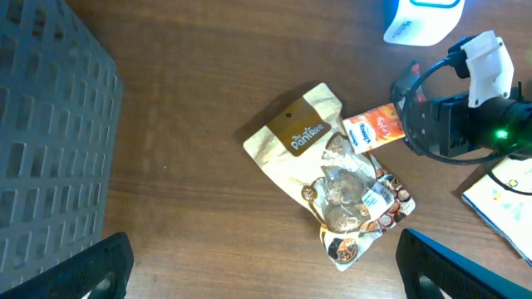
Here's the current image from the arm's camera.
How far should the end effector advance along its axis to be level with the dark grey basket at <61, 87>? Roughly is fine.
approximately 0.18 metres
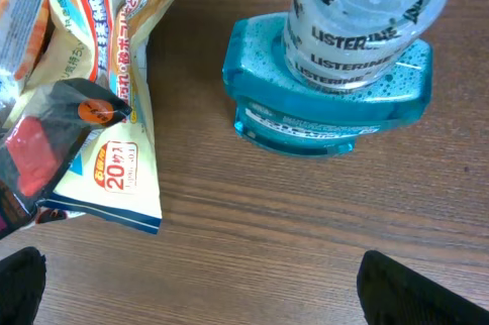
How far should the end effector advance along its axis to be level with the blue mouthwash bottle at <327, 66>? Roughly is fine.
approximately 0.01 metres
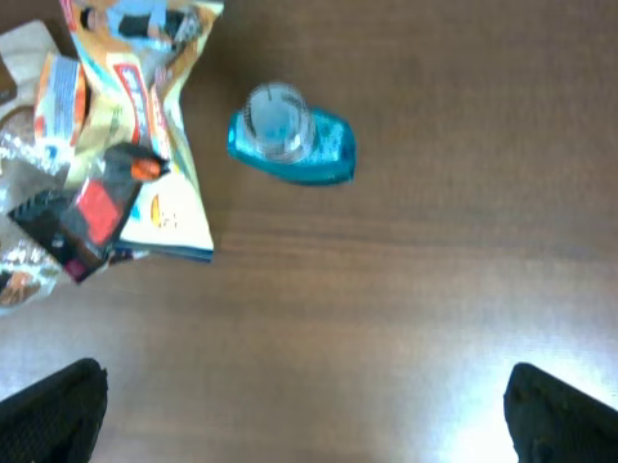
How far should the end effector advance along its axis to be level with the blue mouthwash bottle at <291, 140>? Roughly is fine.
approximately 0.12 metres
